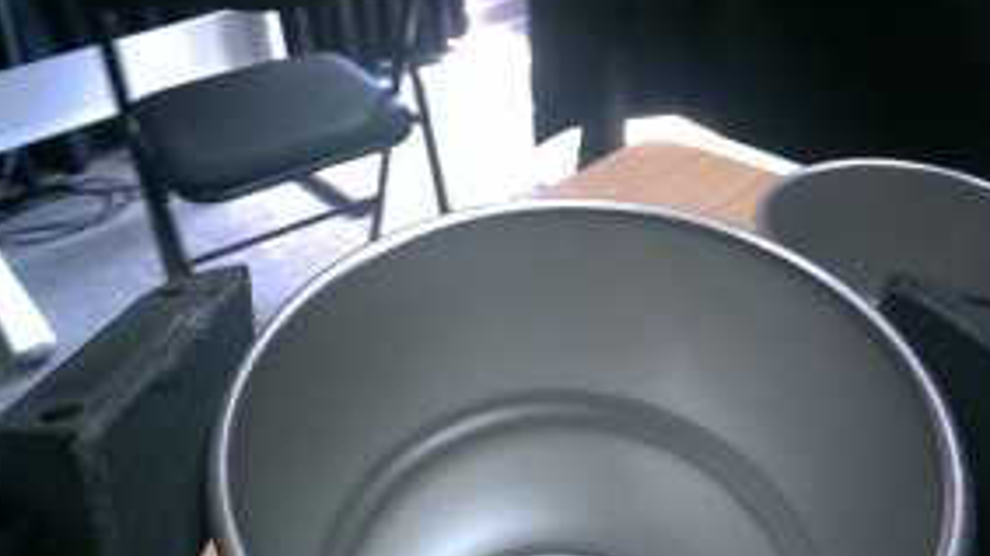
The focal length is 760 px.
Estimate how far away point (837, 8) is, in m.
1.287
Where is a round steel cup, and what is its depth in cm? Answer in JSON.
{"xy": [589, 487], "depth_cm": 11.8}
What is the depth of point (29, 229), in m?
1.800
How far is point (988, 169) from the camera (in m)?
1.195
